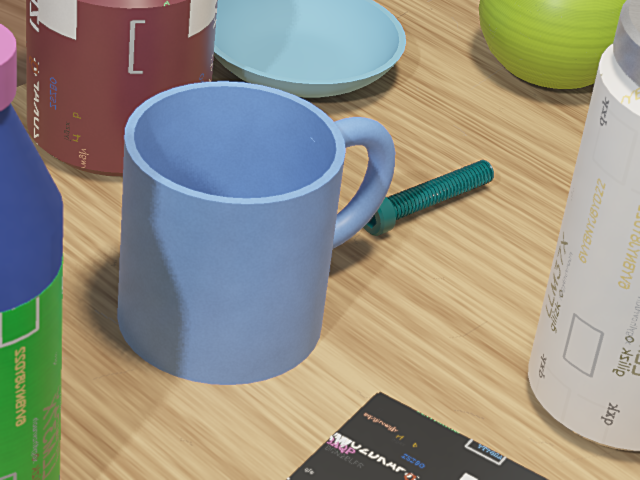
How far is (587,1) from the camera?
69.1 centimetres

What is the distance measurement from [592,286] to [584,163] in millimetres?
39

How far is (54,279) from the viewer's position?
0.438m

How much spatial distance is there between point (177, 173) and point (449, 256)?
0.374ft

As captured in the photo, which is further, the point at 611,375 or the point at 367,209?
the point at 367,209

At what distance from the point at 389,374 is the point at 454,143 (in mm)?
154

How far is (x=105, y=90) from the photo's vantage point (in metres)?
0.616

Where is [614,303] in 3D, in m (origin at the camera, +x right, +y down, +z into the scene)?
(0.091, 0.020, 0.512)

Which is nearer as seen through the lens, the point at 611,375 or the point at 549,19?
the point at 611,375

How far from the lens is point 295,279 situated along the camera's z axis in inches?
21.23

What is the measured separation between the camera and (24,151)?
1.375ft

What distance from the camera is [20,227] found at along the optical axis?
418 millimetres

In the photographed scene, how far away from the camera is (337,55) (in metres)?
0.733

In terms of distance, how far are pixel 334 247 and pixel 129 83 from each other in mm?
99

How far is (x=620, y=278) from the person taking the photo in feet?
1.662

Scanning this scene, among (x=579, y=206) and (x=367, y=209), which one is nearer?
(x=579, y=206)

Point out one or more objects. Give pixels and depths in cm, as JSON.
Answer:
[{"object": "mug", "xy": [236, 255], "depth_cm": 52.3}]

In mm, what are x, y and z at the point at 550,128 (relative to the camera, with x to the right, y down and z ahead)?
(99, -48, 709)
